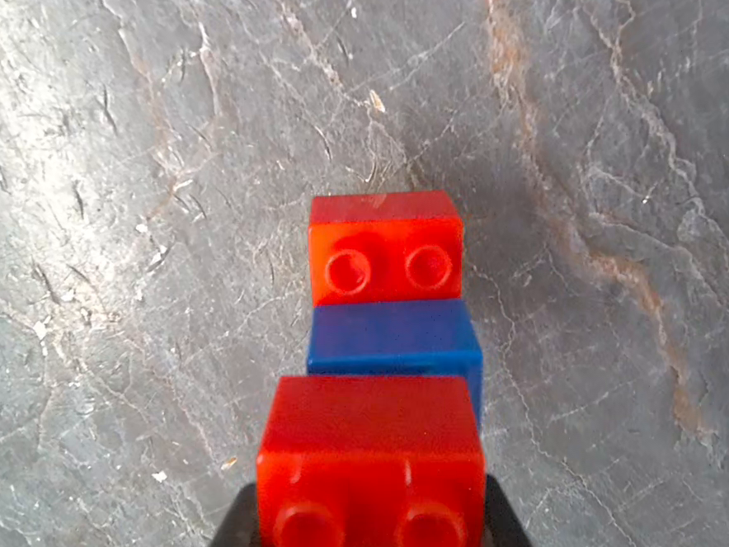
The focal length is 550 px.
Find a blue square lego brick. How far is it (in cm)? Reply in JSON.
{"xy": [407, 337], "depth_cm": 10.4}
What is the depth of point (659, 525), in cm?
21.6
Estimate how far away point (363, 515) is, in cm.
7.6
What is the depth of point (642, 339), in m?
0.190
